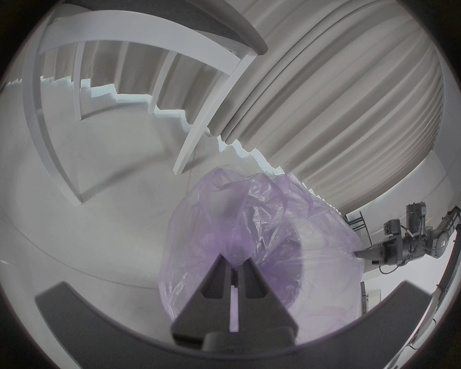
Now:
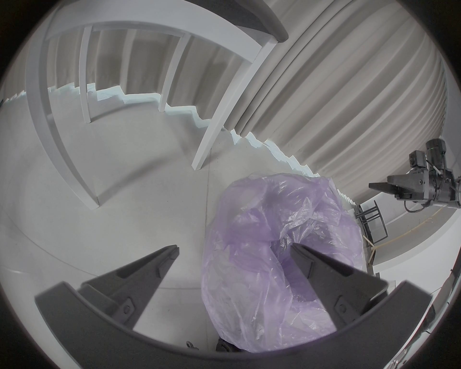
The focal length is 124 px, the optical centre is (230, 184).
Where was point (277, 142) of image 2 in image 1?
[264, 153]
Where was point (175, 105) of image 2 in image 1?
[165, 108]
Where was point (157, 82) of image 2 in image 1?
[149, 84]
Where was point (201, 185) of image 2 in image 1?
[181, 190]
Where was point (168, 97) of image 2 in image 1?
[158, 100]
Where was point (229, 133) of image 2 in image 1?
[215, 140]
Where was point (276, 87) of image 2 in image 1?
[264, 97]
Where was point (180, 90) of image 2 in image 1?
[170, 94]
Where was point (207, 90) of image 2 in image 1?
[197, 96]
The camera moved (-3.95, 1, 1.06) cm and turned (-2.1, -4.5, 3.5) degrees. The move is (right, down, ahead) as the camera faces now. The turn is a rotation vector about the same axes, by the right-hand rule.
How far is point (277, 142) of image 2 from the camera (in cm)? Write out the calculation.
Same point in image 1: (264, 153)
Lens distortion: small
With the camera's turn undone = (264, 153) rotated by (2.1, 4.5, -3.5) degrees = (273, 145)
Disparity in x = 273 - 277 = -4 px, too small to triangulate
Depth by eye: about 81.6 cm
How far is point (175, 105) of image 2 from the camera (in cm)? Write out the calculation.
Same point in image 1: (165, 108)
Lens distortion: too large to triangulate
Depth by eye: about 53.0 cm
